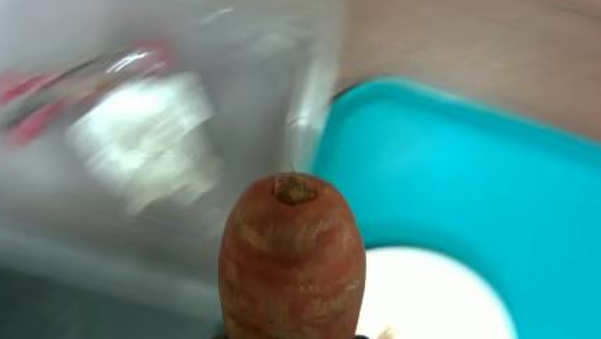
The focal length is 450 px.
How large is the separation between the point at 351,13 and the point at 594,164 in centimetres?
20.9

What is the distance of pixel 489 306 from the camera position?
0.336m

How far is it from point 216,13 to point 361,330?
25.8 centimetres

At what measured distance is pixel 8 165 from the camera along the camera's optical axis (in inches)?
13.47

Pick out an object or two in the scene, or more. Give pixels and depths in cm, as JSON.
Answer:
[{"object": "red wrapper", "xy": [44, 81], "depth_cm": 33.5}, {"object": "black tray", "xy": [17, 335], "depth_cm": 35.5}, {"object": "white napkin", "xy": [146, 144], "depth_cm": 33.8}]

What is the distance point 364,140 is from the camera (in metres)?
0.335

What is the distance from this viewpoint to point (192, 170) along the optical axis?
33.9cm

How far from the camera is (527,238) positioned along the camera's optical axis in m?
0.339

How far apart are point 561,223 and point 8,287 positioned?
1.443ft

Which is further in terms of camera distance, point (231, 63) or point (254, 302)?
point (231, 63)

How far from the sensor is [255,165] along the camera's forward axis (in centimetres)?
33.7

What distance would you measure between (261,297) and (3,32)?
358mm

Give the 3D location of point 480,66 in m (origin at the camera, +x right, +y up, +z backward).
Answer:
(0.130, 0.074, -0.330)

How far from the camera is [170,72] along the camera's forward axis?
0.331m

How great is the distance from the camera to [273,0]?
32.8 cm

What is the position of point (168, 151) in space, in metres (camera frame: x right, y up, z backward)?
(-0.101, 0.013, -0.338)

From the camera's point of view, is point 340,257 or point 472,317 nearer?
point 340,257

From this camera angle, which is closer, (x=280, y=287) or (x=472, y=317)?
(x=280, y=287)
